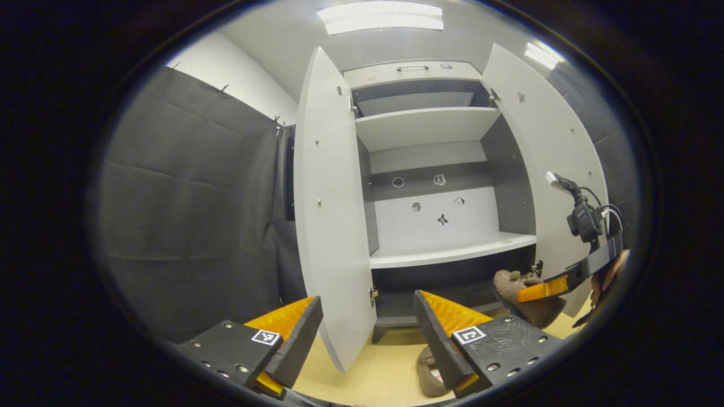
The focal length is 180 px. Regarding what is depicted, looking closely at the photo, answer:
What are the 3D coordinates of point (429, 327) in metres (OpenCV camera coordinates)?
(0.044, 0.090, 0.086)

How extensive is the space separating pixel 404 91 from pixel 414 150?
0.270 meters

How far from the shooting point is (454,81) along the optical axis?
1.418 ft

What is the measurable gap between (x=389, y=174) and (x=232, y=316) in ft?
3.772

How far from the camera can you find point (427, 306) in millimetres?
111

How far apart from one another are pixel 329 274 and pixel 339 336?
0.395 ft

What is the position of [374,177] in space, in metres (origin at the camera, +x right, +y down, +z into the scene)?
(0.048, -0.123, 0.684)

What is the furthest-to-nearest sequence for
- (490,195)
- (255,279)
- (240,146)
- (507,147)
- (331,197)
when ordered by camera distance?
(240,146)
(255,279)
(490,195)
(507,147)
(331,197)

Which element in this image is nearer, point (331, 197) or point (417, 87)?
point (331, 197)

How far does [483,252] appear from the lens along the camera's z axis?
1.025ft

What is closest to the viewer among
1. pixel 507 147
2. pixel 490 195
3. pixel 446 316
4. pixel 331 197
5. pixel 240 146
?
pixel 446 316

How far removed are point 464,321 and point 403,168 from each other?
628 millimetres

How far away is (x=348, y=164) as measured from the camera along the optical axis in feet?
1.319

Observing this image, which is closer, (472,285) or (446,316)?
(446,316)

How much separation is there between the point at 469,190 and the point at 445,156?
16.5cm

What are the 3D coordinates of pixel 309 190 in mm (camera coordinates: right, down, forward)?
(-66, -23, 218)

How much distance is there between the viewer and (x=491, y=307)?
1.031 ft

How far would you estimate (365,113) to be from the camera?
695 mm

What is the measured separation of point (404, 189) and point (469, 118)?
37.2 cm

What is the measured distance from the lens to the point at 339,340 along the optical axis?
7.99 inches

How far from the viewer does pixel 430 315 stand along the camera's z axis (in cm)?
9.6

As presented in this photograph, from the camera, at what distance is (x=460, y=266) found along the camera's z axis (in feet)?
1.832

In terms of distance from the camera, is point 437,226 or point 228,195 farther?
point 228,195
